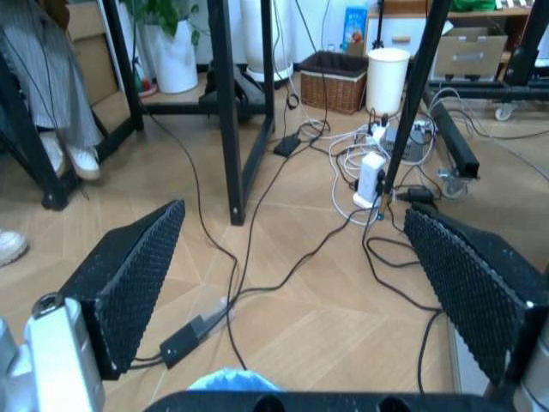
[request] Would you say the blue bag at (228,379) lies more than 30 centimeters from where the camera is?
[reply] yes
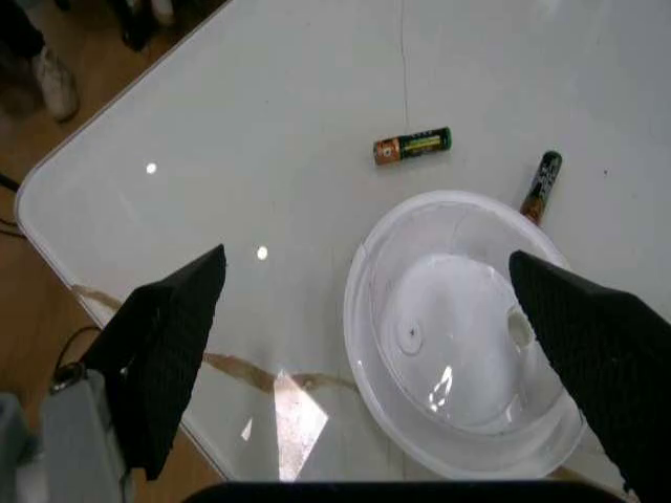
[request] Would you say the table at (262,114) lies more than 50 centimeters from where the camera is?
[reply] no
